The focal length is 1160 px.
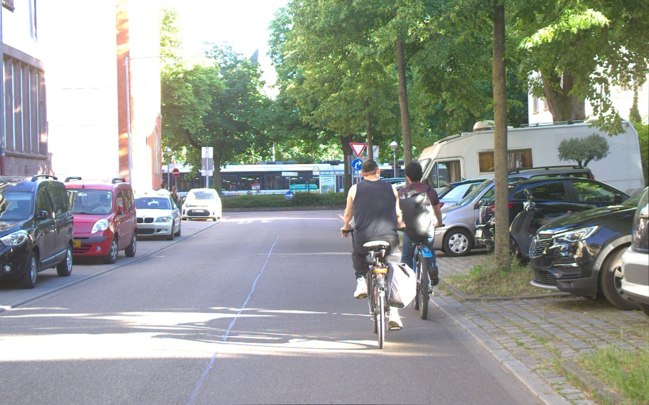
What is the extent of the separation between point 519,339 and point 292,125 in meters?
61.5

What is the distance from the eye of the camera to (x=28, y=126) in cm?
3255

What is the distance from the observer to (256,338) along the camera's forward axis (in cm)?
1134

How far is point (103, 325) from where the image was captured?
12.7 m

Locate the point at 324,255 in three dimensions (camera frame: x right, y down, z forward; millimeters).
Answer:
(44, 1292, 26518)

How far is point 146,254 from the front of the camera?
28.3 meters

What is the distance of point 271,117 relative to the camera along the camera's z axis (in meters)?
72.4

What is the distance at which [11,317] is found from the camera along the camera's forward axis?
14083 mm

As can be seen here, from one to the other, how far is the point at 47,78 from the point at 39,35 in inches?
67.7

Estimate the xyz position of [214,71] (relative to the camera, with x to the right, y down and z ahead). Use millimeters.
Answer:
(-6186, -7265, 66600)

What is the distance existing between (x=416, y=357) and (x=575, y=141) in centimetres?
2134

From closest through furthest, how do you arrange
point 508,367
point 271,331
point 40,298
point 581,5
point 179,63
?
point 508,367 → point 271,331 → point 581,5 → point 40,298 → point 179,63

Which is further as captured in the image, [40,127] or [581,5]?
[40,127]

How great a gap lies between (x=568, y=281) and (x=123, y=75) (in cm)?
4237

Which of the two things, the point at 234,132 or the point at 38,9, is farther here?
the point at 234,132

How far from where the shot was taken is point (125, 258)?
25.2m

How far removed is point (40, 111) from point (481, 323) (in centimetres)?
2369

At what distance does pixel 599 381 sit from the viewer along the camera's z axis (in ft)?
27.3

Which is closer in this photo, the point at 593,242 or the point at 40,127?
the point at 593,242

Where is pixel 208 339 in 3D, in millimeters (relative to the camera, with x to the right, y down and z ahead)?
(-1106, 1364, 11261)

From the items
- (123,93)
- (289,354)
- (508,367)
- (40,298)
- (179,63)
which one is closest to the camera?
(508,367)

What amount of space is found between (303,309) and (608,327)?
4115 millimetres

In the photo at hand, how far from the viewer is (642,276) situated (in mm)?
10811
